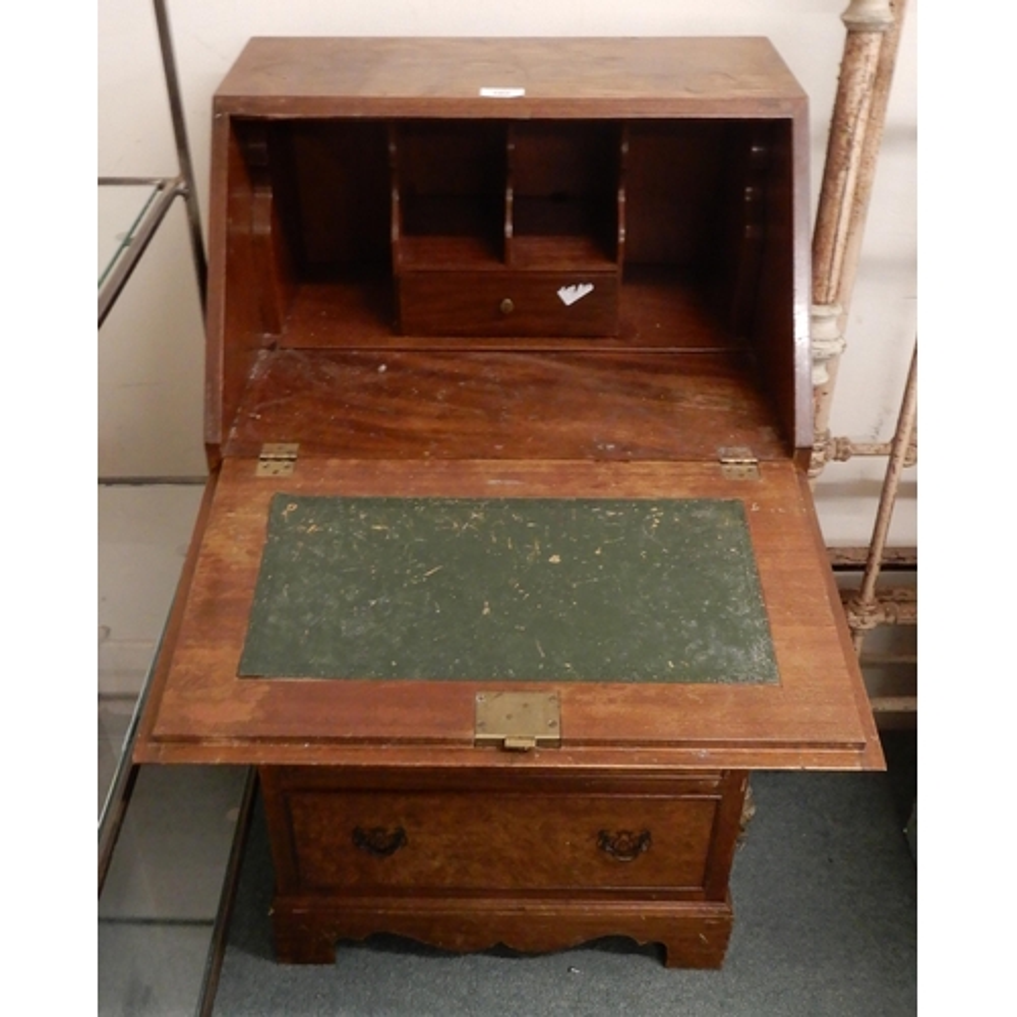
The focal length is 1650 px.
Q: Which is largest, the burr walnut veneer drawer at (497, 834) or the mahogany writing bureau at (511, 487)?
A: the mahogany writing bureau
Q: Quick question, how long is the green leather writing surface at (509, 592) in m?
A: 0.50 m
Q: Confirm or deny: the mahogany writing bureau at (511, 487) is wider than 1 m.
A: no
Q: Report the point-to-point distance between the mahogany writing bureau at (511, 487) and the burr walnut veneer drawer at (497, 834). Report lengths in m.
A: 0.40 m
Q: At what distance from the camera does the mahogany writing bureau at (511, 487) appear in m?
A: 1.71 m
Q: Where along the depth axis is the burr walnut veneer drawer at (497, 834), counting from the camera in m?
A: 1.84 m
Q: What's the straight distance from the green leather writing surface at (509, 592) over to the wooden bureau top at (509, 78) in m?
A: 0.53 m
